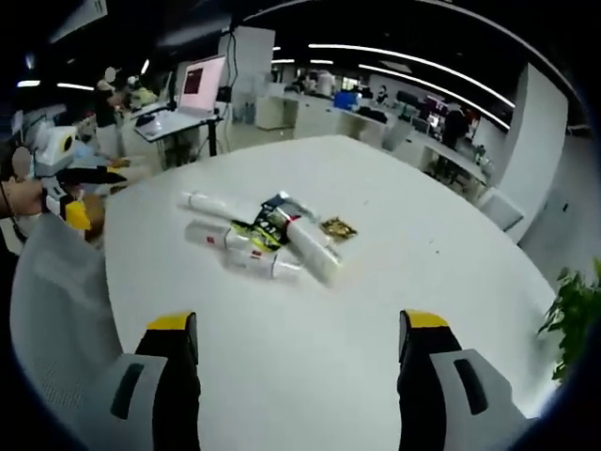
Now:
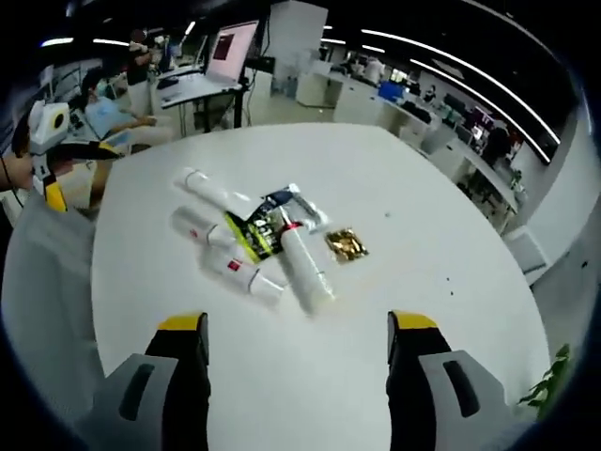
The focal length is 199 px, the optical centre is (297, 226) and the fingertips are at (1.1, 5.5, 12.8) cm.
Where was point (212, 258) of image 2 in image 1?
[232, 256]
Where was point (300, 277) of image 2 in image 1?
[310, 258]
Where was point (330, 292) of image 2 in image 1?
[338, 263]
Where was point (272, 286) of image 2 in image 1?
[290, 267]
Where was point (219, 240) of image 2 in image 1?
[235, 240]
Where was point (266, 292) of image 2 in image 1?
[287, 273]
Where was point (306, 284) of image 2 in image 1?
[318, 259]
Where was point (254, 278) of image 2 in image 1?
[273, 265]
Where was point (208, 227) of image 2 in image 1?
[224, 231]
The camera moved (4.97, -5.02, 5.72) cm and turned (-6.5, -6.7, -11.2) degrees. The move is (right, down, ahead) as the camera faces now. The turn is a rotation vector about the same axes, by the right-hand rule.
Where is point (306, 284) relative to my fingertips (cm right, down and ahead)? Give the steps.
In image 1: (318, 259)
Lens distortion: small
Corrected for the turn = (318, 259) rotated by (6.5, 6.7, 11.2) degrees = (337, 242)
Parallax in y = 242 − 284 = -42 px
Pixels from centre = 242 − 226 = 16 px
Depth = (focal length × move down − pixels from centre × move ahead) ÷ parallax = (199 × (-5.02) − 16 × 5.72) ÷ (-42) = (-998.98 − 91.52) ÷ (-42) = -1090.5 ÷ (-42) = 26.0 cm
Right of the camera = (x − centre x) × depth ÷ focal length = (306 − 297) × 26.0 ÷ 199 = 1.2 cm
Down from the camera = (y − centre y) × depth ÷ focal length = (284 − 226) × 26.0 ÷ 199 = 7.6 cm
From the fingertips = (right, down, depth) − fingertips = (1.2, 7.6, 26.0) − (1.1, 5.5, 12.8) = (0.1, 2.1, 13.2) cm
If I closed now, would that point be between the fingertips? no
